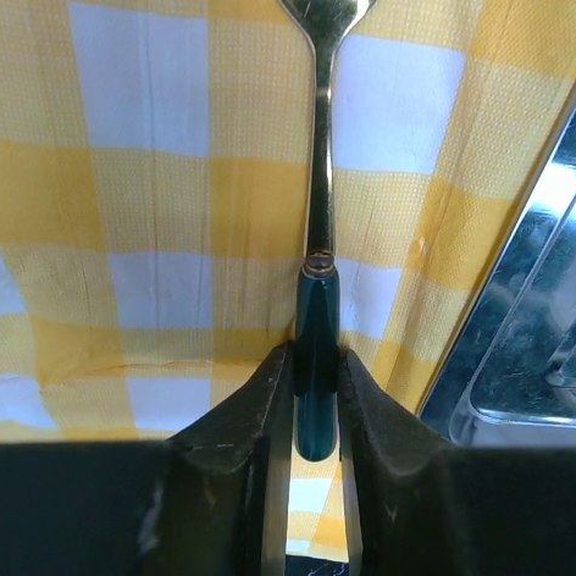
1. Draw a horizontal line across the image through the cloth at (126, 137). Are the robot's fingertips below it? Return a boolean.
True.
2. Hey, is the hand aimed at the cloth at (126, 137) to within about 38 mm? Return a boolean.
false
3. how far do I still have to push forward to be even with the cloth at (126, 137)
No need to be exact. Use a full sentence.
Along the gripper's pointing direction, the cloth at (126, 137) lies ahead of the fingertips by 5 mm.
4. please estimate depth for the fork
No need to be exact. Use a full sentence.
The z-distance from the camera to the fork is 86 mm.
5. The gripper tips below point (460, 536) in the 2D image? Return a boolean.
False.
